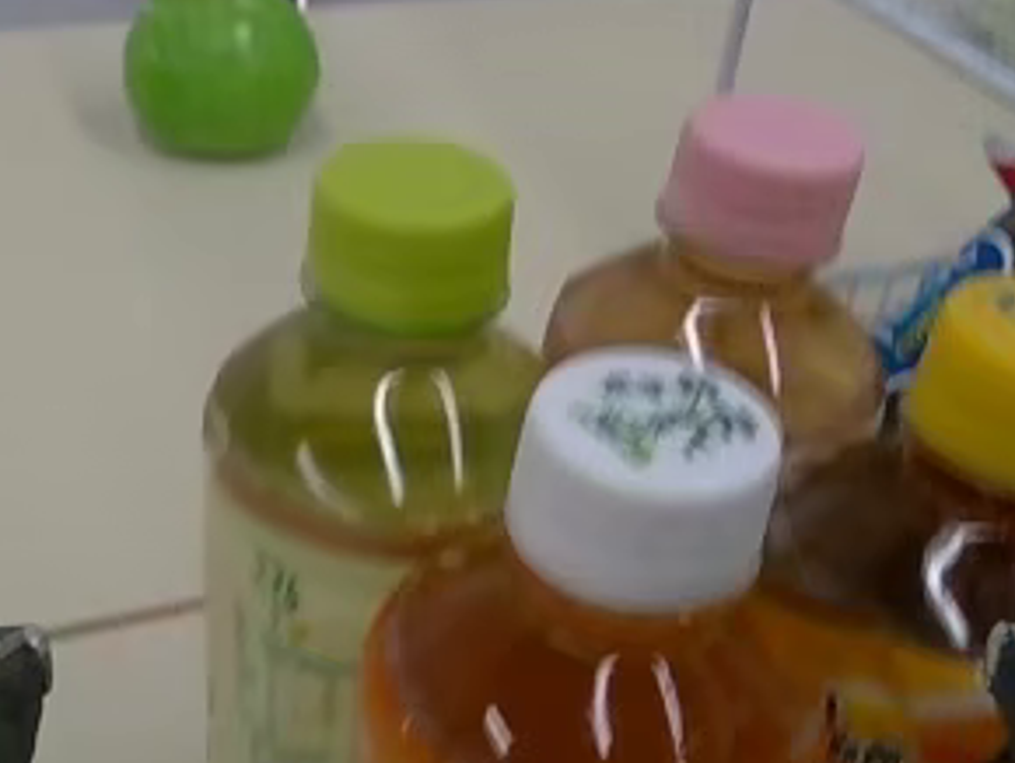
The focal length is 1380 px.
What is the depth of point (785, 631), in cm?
19.7
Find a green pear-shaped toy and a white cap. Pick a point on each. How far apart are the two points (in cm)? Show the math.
Green pear-shaped toy: at (225, 64), depth ≈ 50.2 cm
White cap: at (645, 481), depth ≈ 14.7 cm
Gap across the image ≈ 19.0 cm
Depth gap = 50.2 − 14.7 = 35.5 cm
Straight-line distance = √(gap across the image² + depth gap²) = √(19.0² + 35.5²) = 40.3 cm
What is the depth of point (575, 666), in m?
0.164
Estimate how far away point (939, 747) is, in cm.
18.7
